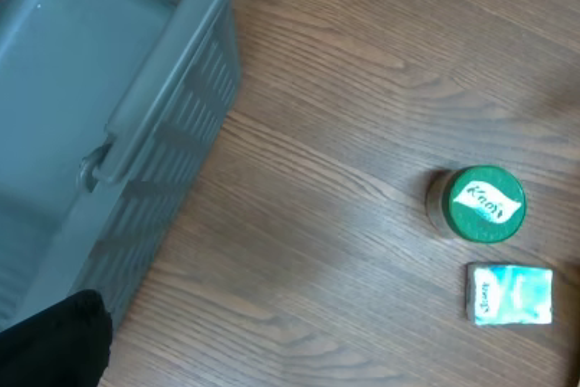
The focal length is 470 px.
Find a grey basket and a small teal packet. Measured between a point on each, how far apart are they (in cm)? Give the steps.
Grey basket: at (58, 61), depth: about 44.5 cm
Small teal packet: at (508, 289), depth: about 43.5 cm
Difference in the image plane: about 47.9 cm
Depth difference = 44.5 - 43.5 = 1.0 cm
Distance = sqrt(difference in the image plane^2 + depth difference^2) = sqrt(47.9^2 + 1.0^2) = 47.9 cm
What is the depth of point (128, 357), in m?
0.443
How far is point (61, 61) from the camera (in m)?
0.445
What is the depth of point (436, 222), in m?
0.438
